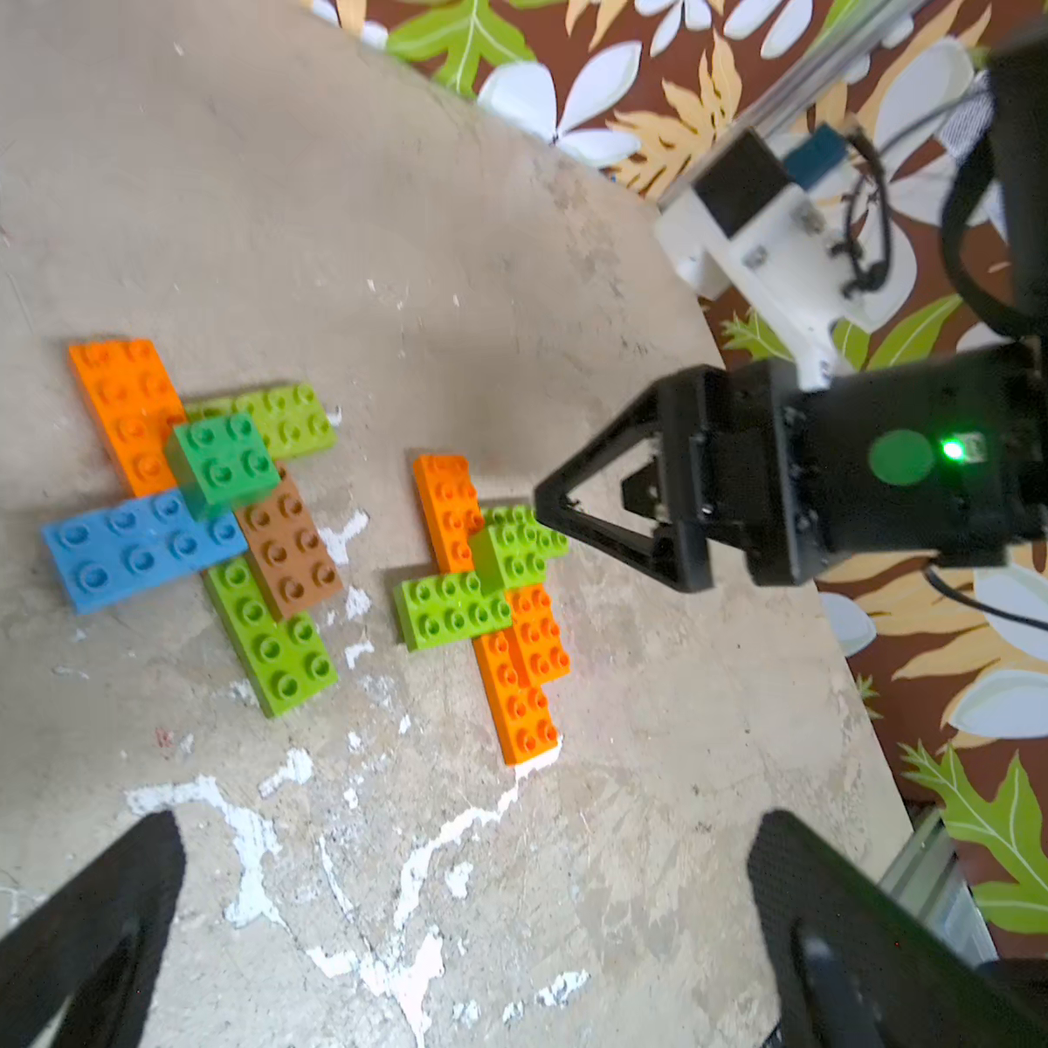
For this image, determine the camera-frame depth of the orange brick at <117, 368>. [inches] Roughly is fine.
9 inches
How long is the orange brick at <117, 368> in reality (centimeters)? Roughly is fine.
6 centimeters
